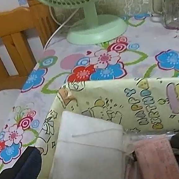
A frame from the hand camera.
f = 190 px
1. How much distance separates the camera from the pink packet at (164,175)?
approx. 17.4 centimeters
2. Checking: how far is the yellow cartoon-print fabric box at (140,103) from my camera right now?
approx. 20.3 centimeters
3. What is the distance between the white soft pack at (87,162) and the yellow cartoon-print fabric box at (140,103), measured point to point?
approx. 8.8 centimeters
4. From this vantage point, how far off is the surface at (12,177)?
approx. 7.9 centimeters
5. Assess if the surface at (22,13) is at a larger distance from the camera than the white soft pack at (87,162). Answer yes or no.
yes
6. Which sits closer to the camera, the surface at (23,39) or the surface at (85,55), in this frame?
the surface at (85,55)
